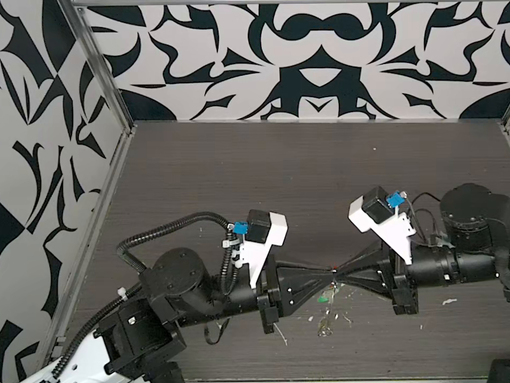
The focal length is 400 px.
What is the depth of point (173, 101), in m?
1.224
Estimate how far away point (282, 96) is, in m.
1.229
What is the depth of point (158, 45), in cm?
108.0
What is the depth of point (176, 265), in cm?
45.5
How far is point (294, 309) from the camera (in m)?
0.526
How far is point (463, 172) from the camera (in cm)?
112.8
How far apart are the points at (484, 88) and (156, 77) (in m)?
0.945
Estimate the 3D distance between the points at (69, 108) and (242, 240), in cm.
75.1
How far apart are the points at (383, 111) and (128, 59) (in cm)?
75.9
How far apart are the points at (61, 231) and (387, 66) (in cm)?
92.8
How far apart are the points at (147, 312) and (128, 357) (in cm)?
5.2
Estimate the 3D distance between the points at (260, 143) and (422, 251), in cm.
85.0
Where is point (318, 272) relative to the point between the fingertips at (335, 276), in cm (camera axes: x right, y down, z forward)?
-2.2, -0.6, -0.7
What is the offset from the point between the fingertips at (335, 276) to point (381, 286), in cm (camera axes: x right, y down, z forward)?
5.6, 0.5, -2.8
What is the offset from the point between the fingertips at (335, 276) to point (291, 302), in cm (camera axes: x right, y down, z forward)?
-5.8, 3.0, -1.5
